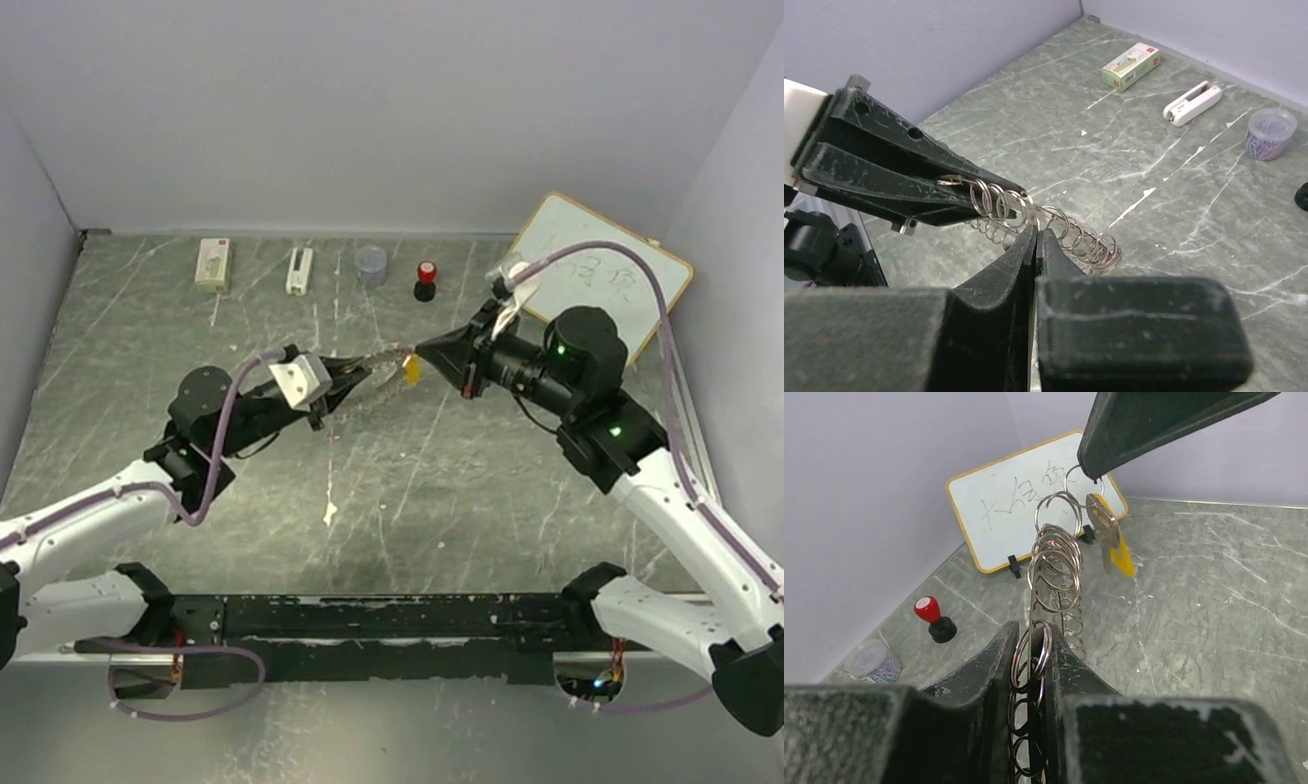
Find the distance between the whiteboard located at (1006,502) and the camera. Answer: ~64.6 centimeters
Tell me the distance from the camera to the red-topped knob located at (933,618). Answer: ~51.9 centimeters
camera to the spot at pixel (855,660) distance pls Answer: ~49.3 centimeters
Less than 100 centimeters from the camera: is that where the spot at pixel (946,610) is? Answer: Yep
Depth reading at the spot at pixel (1242,476)? Answer: ~62.6 centimeters
Please report the distance between the lens and the spot at pixel (886,445). Answer: ~59.0 centimeters
Need depth of the spot at pixel (837,491) from the camera. Answer: ~54.4 centimeters
From the camera's viewpoint, is the spot at pixel (1178,495) closer in than the spot at pixel (848,619)? Answer: Nope
